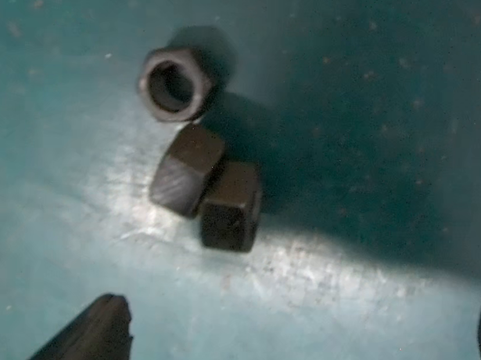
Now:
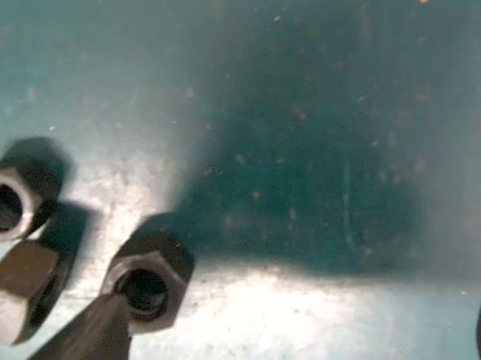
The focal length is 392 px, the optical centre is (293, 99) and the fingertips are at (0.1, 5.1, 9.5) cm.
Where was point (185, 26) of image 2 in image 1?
out of view
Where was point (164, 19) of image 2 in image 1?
out of view
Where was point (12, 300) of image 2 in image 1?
[189, 173]
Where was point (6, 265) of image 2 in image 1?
[180, 142]
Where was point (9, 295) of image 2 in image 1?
[187, 168]
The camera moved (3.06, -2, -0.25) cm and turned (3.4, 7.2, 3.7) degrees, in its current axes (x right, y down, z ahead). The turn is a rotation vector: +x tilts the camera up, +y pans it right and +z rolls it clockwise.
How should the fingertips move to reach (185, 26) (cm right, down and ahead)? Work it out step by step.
Match in image 1: out of view, so can't triangulate
Depth by eye ≈ 10.5 cm
Right of the camera ≈ -2.9 cm
Down from the camera ≈ -1.8 cm
From the fingertips = (right, down, depth) − fingertips = (-2.9, -1.8, 10.5) − (0.1, 5.1, 9.5) = (-3.0, -6.9, 1.0) cm
Is that point where the fingertips would close? no
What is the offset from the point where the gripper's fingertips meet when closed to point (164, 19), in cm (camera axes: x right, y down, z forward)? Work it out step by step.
Match in image 1: out of view, so can't triangulate
Depth by eye ≈ 10.4 cm
Right of the camera = (x − centre x) × depth / focal length = (164 − 293) × 10.4 / 392 = -3.4 cm
Down from the camera = (y − centre y) × depth / focal length = (19 − 99) × 10.4 / 392 = -2.1 cm
From the fingertips = (right, down, depth) − fingertips = (-3.4, -2.1, 10.4) − (0.1, 5.1, 9.5) = (-3.5, -7.2, 0.9) cm
Is that point where the fingertips would close? no
